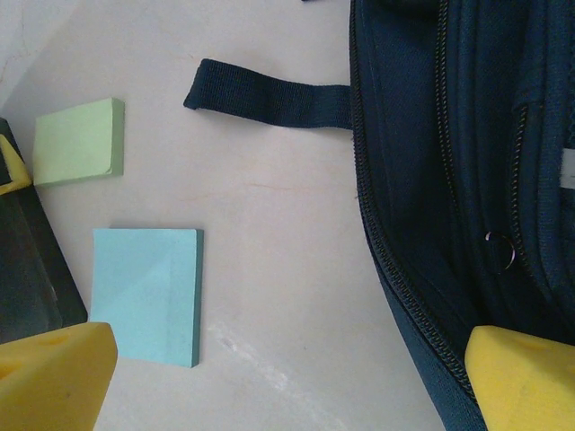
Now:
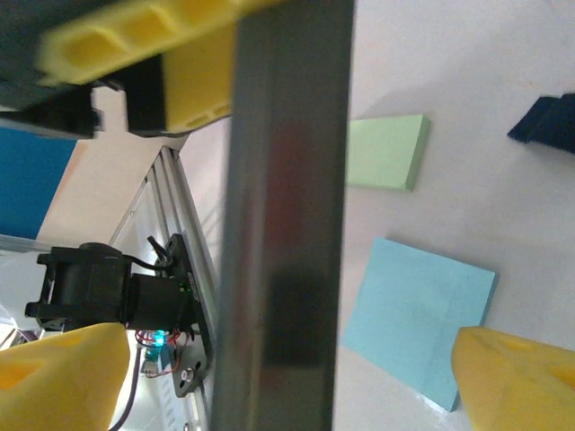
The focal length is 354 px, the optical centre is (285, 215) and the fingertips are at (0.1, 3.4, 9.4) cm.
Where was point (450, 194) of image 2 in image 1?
[153, 169]
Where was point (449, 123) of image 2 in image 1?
[139, 102]
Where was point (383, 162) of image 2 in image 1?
[83, 153]
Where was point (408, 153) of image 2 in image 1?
[106, 138]
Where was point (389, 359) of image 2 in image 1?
[133, 344]
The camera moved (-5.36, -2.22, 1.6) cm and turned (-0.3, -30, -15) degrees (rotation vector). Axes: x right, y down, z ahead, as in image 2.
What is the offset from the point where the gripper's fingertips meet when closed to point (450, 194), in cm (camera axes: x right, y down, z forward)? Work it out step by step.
Match in image 1: (153, 169)
Lens distortion: small
Corrected for the turn = (153, 169) rotated by (0.3, 30, 15) degrees = (358, 162)
Parallax in x = 358 − 450 = -92 px
Pixels from centre = 358 − 285 = 73 px
Depth = (focal length × move right − pixels from centre × move ahead) ÷ parallax = (354 × (-5.36) − 73 × 1.6) ÷ (-92) = (-1897.44 − 116.8) ÷ (-92) = -2014.24 ÷ (-92) = 21.9 cm
Right of the camera = (x − centre x) × depth ÷ focal length = (450 − 285) × 21.9 ÷ 354 = 10.2 cm
Down from the camera = (y − centre y) × depth ÷ focal length = (194 − 215) × 21.9 ÷ 354 = -1.3 cm
From the fingertips = (right, down, depth) − fingertips = (10.2, -1.3, 21.9) − (0.1, 3.4, 9.4) = (10.1, -4.7, 12.5) cm
Between the fingers? no
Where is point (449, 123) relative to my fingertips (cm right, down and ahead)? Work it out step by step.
Match in image 1: (139, 102)
Lens distortion: small
Corrected for the turn = (139, 102) rotated by (0.3, 30, 15) degrees = (363, 97)
Parallax in x = 363 − 449 = -86 px
Pixels from centre = 363 − 285 = 78 px
Depth = (focal length × move right − pixels from centre × move ahead) ÷ parallax = (354 × (-5.36) − 78 × 1.6) ÷ (-86) = (-1897.44 − 124.8) ÷ (-86) = -2022.24 ÷ (-86) = 23.5 cm
Right of the camera = (x − centre x) × depth ÷ focal length = (449 − 285) × 23.5 ÷ 354 = 10.9 cm
Down from the camera = (y − centre y) × depth ÷ focal length = (123 − 215) × 23.5 ÷ 354 = -6.1 cm
From the fingertips = (right, down, depth) − fingertips = (10.9, -6.1, 23.5) − (0.1, 3.4, 9.4) = (10.8, -9.5, 14.1) cm
Between the fingers? no
